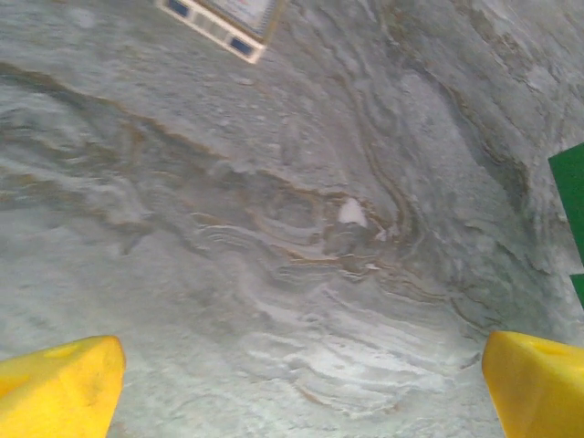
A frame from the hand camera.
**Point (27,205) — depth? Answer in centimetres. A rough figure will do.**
Approx. 15 cm.

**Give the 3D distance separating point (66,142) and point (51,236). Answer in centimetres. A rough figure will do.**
Approx. 4 cm.

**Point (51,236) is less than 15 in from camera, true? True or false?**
True.

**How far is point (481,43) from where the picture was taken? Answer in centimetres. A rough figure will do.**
Approx. 32 cm.

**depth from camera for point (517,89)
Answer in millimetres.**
Approx. 343 mm.

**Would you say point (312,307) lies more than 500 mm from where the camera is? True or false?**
False.

